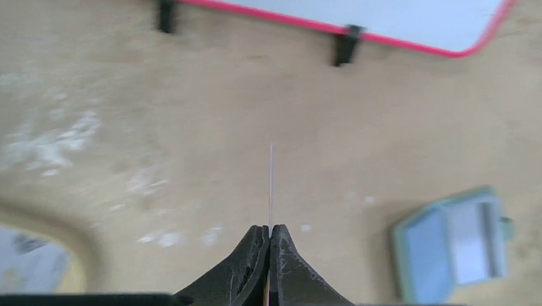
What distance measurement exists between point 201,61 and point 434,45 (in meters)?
0.204

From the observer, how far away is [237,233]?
319 mm

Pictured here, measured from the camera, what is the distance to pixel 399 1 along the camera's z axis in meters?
0.286

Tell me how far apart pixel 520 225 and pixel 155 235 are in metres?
0.402

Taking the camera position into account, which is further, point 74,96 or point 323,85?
point 323,85

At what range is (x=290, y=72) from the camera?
0.328m

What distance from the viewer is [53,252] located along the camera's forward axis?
280 mm

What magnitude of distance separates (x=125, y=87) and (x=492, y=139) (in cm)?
37.6

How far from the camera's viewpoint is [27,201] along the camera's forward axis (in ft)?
0.922

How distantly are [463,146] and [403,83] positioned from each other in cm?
10.0

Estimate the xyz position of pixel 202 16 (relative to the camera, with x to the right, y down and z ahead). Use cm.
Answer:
(-5.8, -11.4, 30.9)

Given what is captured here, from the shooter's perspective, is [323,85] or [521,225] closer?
[323,85]

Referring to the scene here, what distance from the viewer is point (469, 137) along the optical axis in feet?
1.233

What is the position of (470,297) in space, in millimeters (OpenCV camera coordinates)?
(227, 164, 382)

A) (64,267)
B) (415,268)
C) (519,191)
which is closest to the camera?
(64,267)

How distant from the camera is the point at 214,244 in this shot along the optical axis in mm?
314

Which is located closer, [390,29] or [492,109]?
[390,29]

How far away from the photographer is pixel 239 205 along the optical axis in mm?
319

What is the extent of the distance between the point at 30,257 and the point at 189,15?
23.0 cm

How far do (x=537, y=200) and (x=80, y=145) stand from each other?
485mm

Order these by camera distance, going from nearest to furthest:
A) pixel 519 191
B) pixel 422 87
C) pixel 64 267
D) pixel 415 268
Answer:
pixel 64 267 → pixel 415 268 → pixel 422 87 → pixel 519 191

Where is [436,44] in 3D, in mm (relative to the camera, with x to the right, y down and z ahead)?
(146, -96, 310)

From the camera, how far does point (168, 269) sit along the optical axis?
0.306m
